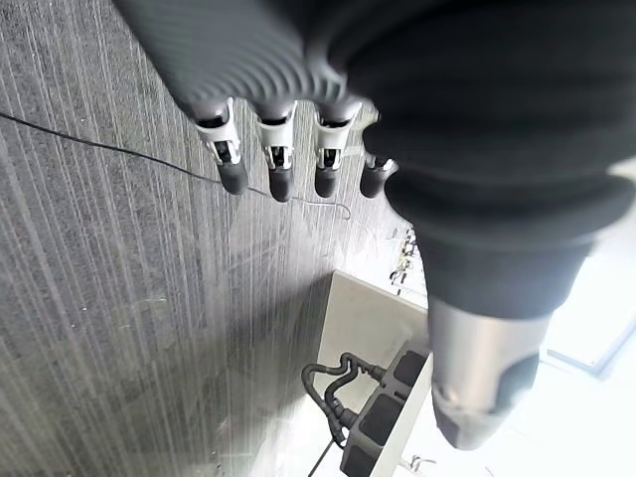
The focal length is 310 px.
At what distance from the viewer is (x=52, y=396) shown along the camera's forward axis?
0.750m

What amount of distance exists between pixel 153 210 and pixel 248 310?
2.092 ft

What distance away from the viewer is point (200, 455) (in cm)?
142.0

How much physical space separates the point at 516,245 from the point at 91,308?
36.31 inches

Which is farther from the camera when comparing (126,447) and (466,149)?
(126,447)

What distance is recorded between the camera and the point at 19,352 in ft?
2.144

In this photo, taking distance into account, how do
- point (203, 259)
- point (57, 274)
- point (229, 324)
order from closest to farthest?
point (57, 274)
point (203, 259)
point (229, 324)

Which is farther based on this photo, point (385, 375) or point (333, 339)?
point (333, 339)

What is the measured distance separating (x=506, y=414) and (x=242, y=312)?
1.278 m

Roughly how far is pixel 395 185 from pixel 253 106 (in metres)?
0.067

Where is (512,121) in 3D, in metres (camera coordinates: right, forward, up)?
(0.027, 0.044, 0.019)

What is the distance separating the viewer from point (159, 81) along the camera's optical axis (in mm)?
681

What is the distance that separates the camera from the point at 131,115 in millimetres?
660

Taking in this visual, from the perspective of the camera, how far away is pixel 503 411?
0.074 m

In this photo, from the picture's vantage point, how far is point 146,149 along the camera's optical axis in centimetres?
71.4

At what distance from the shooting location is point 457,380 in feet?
0.244

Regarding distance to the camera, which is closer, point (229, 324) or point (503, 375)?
point (503, 375)

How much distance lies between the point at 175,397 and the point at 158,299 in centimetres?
45.1

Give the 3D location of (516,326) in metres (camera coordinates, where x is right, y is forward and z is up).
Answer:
(0.038, 0.060, -0.013)

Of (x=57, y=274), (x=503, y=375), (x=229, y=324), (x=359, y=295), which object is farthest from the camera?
(x=359, y=295)

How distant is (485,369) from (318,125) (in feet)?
0.368

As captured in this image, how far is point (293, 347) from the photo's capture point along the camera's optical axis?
72.18 inches

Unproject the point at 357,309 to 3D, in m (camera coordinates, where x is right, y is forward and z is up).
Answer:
(0.217, 1.954, -0.331)
